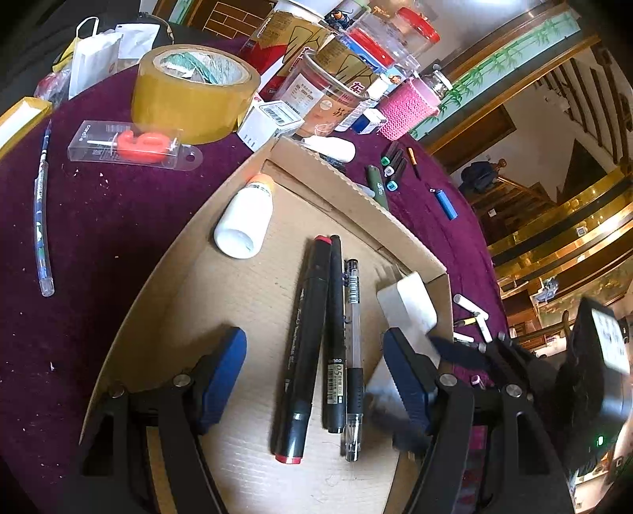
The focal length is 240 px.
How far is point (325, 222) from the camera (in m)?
0.20
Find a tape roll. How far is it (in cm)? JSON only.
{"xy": [168, 102], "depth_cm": 11.5}
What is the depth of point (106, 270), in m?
0.09
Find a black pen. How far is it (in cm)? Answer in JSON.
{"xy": [313, 297], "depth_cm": 14.6}
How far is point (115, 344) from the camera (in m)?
0.06
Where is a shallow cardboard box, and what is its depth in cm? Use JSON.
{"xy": [198, 291], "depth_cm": 11.9}
